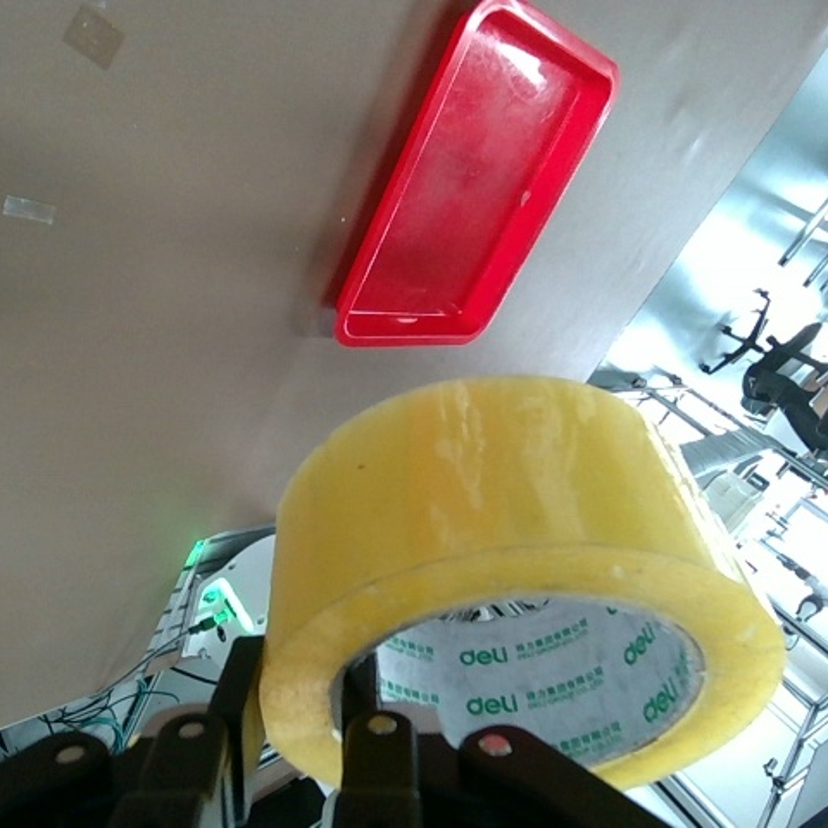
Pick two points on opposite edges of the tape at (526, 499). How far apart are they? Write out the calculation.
Actual span ≈ 9.0 cm
Opposite edges: (272, 579), (748, 585)
Span in pixels = √((748 - 272)² + (585 - 579)²) = 476 px
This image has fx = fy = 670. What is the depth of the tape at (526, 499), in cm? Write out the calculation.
Distance from the camera = focal length × actual span / span in pixels = 670 × 9.0 / 476 = 12.7 cm
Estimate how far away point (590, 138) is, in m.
0.735
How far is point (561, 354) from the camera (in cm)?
114.4
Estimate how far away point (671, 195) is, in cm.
102.1
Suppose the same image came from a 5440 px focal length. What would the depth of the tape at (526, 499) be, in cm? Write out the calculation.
Distance from the camera = focal length × actual span / span in pixels = 5440 × 9.0 / 476 = 102.9 cm
